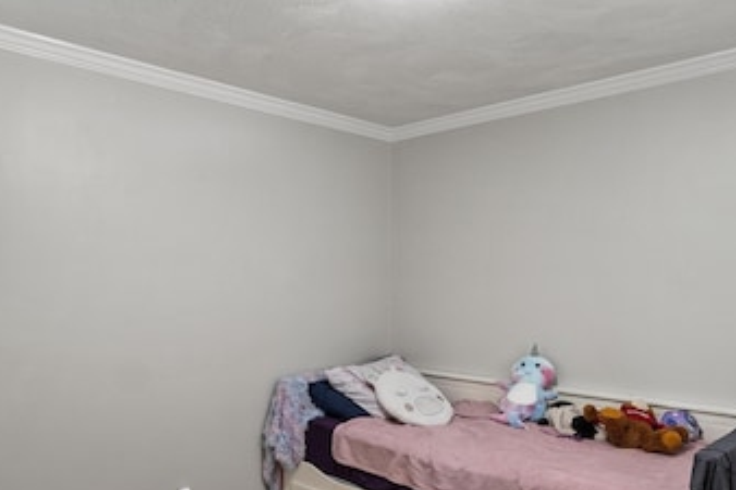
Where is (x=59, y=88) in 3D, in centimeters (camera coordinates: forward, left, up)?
(260, 130, 66)

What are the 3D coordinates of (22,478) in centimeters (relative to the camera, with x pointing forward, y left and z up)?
(243, 140, -95)

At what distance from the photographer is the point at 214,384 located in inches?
125

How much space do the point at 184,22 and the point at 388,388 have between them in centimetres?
204

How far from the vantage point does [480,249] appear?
390 cm

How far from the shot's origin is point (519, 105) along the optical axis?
147 inches

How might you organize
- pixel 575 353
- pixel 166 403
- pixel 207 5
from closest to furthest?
1. pixel 207 5
2. pixel 166 403
3. pixel 575 353

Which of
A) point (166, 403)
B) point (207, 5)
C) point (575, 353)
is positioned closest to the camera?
point (207, 5)

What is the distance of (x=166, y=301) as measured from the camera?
297 centimetres

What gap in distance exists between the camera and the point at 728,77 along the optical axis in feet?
10.3

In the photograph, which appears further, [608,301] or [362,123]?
[362,123]

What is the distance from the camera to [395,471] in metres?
2.96

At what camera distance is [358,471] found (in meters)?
3.11

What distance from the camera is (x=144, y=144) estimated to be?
291 centimetres

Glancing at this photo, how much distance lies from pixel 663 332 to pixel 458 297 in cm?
109

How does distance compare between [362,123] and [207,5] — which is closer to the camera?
[207,5]

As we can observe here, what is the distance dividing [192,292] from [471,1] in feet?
5.79

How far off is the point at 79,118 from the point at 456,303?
2.36m

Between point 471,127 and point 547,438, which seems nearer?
point 547,438

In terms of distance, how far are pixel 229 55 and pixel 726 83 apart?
7.10 ft

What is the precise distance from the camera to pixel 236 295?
130 inches

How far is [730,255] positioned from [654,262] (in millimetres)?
302

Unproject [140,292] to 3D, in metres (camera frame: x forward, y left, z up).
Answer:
(2.87, 1.05, -0.22)
